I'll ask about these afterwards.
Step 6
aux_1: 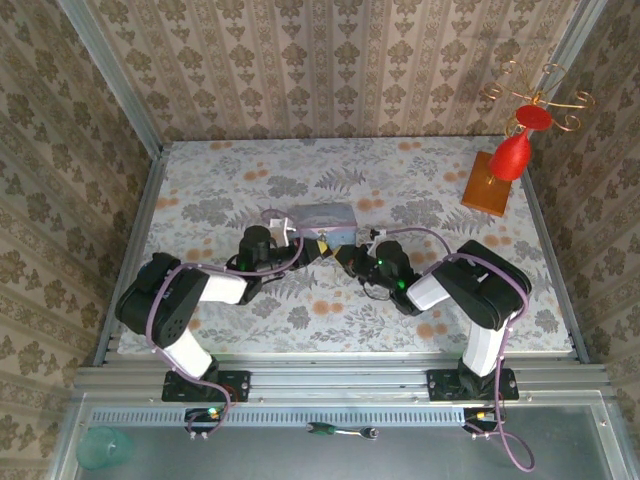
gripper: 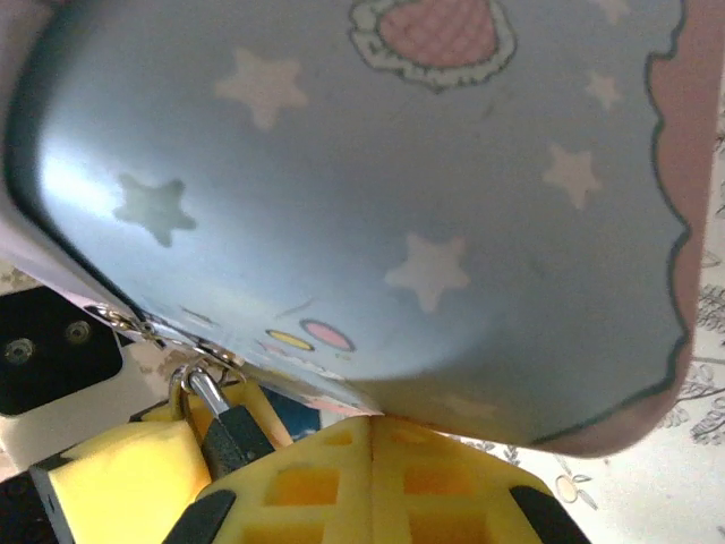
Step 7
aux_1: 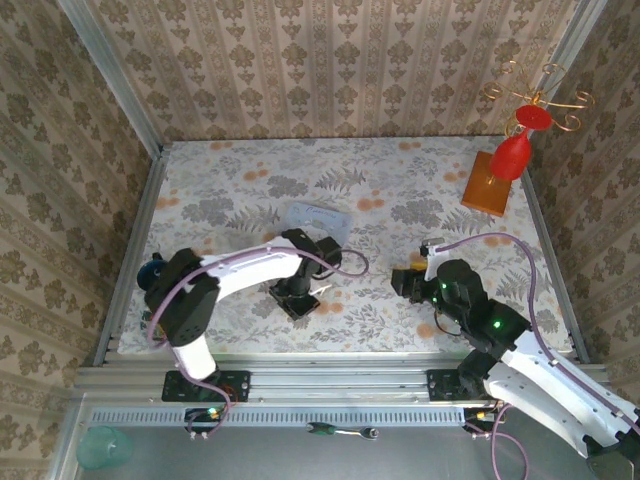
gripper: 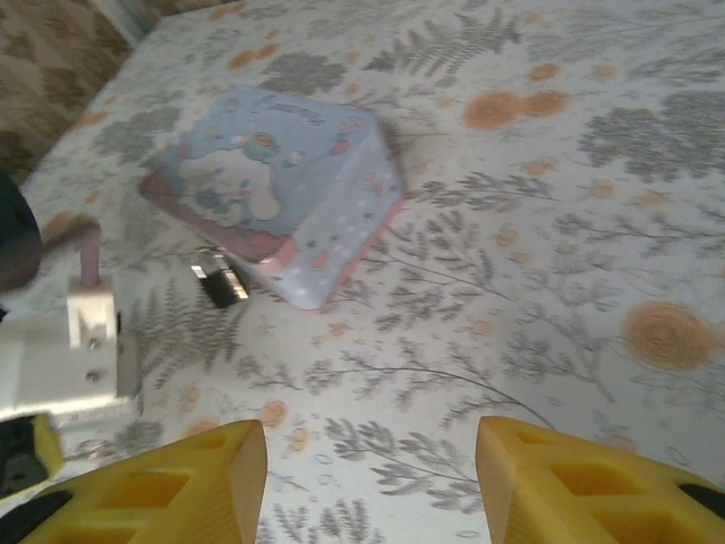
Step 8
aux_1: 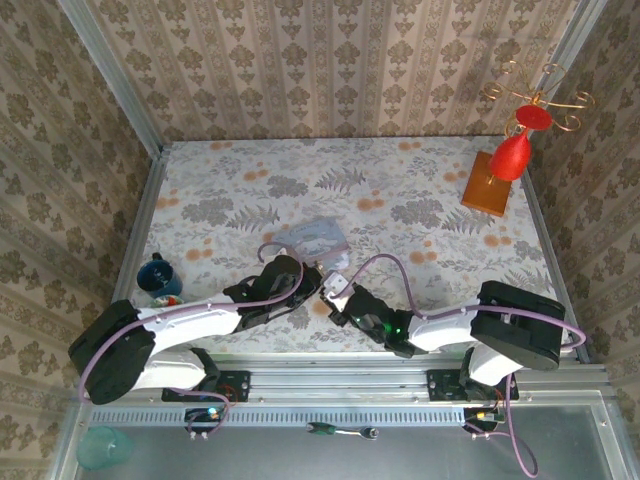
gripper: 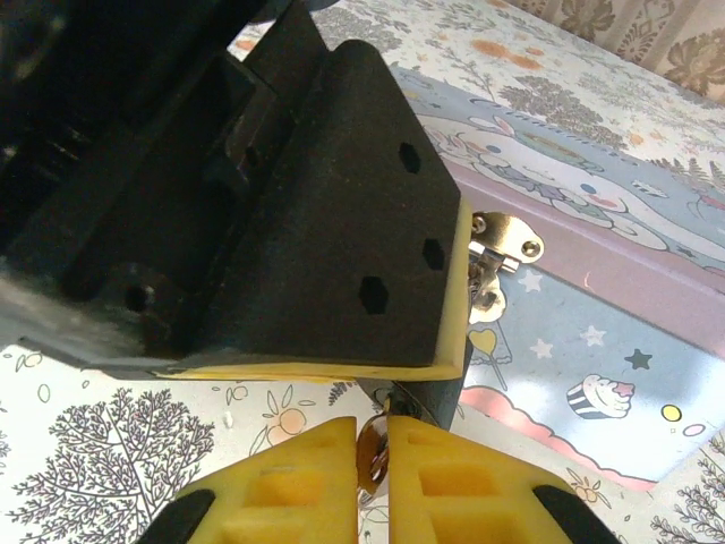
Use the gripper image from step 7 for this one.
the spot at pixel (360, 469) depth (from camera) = 25 cm
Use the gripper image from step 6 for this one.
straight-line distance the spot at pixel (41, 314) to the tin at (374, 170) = 16 cm
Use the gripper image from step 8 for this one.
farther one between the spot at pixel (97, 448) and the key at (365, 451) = the spot at pixel (97, 448)
